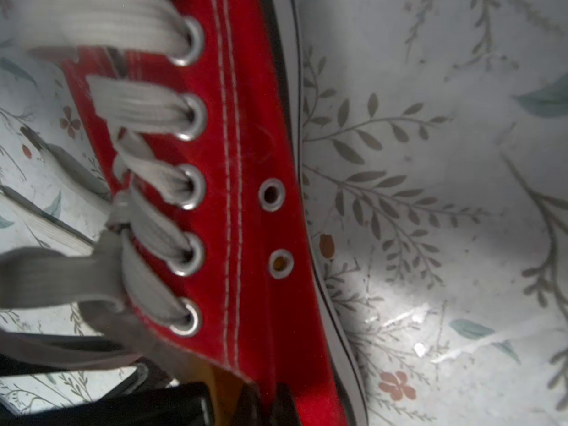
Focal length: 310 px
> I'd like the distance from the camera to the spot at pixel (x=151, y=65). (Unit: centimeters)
I'd say 6.9 cm.
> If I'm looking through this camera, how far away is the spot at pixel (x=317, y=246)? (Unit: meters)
Roughly 0.124 m from the viewpoint.
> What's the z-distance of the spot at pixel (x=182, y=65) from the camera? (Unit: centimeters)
Approximately 6.9 cm.
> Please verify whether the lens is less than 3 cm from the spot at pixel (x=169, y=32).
Nope.
